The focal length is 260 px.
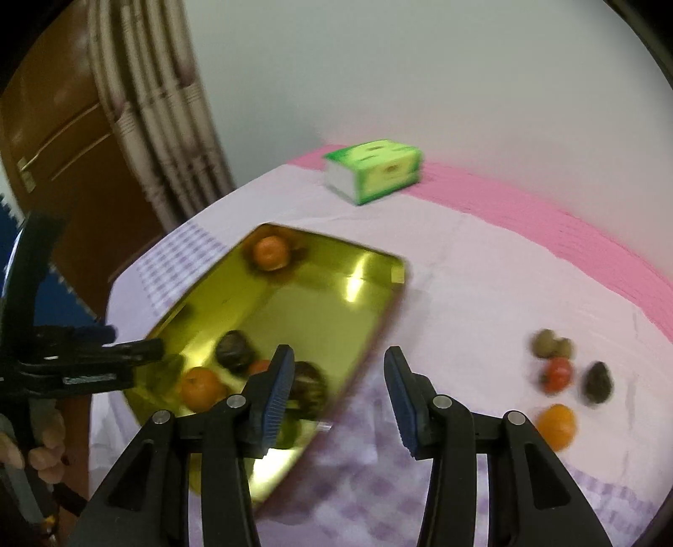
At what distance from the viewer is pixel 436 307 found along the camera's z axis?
23.1 centimetres

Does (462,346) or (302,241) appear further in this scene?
(302,241)

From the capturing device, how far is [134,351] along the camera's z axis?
5.42 inches

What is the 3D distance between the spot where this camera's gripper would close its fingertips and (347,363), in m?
0.082

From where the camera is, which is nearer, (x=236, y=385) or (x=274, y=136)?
(x=236, y=385)

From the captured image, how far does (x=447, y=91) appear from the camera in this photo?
33.3 centimetres

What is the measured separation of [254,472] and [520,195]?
519mm

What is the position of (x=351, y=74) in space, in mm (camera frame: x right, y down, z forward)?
(29, -454, 421)

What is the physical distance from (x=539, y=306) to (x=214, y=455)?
29.1 cm

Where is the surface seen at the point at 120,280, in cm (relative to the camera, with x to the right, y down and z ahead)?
(-38.5, -0.9, 34.1)

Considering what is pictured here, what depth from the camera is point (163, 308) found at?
0.278 meters

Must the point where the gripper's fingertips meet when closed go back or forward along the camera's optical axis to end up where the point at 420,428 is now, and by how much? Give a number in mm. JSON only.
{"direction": "back", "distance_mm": 63}

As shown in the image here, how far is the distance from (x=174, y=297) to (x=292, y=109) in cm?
59.6

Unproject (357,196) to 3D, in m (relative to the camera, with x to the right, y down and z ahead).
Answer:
(0.029, -0.128, 0.357)

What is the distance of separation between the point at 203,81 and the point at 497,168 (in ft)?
3.704

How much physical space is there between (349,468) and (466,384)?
0.358 ft

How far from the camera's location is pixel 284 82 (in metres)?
0.536

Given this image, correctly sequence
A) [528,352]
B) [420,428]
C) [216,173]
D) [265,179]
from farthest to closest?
1. [216,173]
2. [265,179]
3. [528,352]
4. [420,428]

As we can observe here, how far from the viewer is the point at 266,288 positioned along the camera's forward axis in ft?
0.903

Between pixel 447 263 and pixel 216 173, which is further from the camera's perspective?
pixel 216 173

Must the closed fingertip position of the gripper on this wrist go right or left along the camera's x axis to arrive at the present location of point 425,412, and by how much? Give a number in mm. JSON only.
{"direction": "right", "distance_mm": 26}

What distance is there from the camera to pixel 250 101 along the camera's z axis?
2.190ft

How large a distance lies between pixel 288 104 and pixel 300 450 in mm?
769

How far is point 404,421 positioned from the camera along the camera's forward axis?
2.98 inches

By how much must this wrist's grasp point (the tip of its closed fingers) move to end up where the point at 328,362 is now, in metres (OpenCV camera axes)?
(-0.009, 0.027, 0.080)

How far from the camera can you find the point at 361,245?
228 mm

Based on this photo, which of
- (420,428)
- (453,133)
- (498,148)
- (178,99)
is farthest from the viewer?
(178,99)
